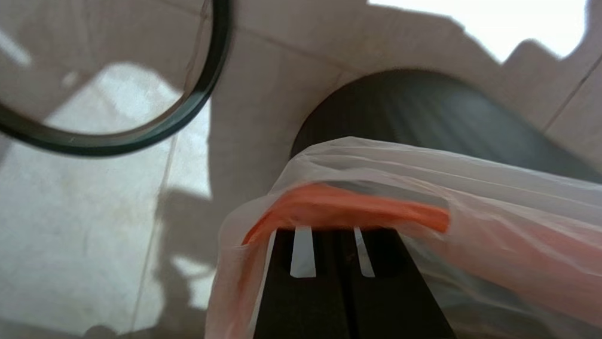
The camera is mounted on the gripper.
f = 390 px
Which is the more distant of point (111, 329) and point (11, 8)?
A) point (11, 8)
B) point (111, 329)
B)
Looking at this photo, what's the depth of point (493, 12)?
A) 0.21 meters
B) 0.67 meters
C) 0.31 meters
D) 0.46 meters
C)
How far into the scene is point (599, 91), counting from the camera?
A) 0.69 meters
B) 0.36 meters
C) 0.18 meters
B)
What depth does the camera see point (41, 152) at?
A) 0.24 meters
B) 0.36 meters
B)
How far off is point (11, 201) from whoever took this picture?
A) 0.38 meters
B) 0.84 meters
A)
